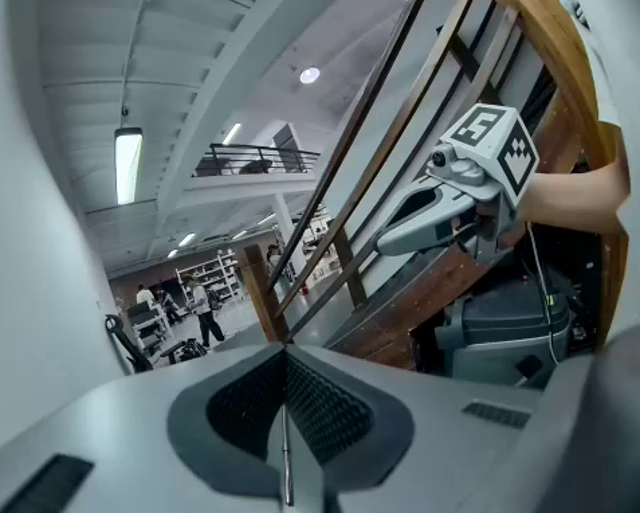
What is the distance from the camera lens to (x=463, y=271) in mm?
832

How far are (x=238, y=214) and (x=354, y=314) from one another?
4.007 metres

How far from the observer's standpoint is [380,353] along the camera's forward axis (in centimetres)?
121.9

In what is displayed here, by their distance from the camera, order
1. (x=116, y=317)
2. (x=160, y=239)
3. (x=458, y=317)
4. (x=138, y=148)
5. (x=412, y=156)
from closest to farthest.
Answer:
1. (x=458, y=317)
2. (x=138, y=148)
3. (x=116, y=317)
4. (x=412, y=156)
5. (x=160, y=239)

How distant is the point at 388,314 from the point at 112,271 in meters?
6.851

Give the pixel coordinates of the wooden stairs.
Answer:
[525, 18]

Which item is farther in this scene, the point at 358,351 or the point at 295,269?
the point at 295,269

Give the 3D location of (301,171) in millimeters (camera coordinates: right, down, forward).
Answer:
(-481, -2402, 5399)

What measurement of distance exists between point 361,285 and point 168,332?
197.80 inches

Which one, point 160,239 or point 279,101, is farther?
point 160,239

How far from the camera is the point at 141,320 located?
3.918 meters

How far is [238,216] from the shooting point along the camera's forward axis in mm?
4964

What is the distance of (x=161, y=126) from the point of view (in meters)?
1.277

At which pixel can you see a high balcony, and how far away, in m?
(256, 159), 4.469 m

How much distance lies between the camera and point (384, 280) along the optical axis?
251.3 centimetres

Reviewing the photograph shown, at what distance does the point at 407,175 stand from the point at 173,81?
228.5 centimetres

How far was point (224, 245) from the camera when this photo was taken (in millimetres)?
5419

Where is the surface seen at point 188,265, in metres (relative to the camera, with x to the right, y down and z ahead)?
(-3.861, 0.288, 5.180)

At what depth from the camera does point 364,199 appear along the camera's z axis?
2422mm
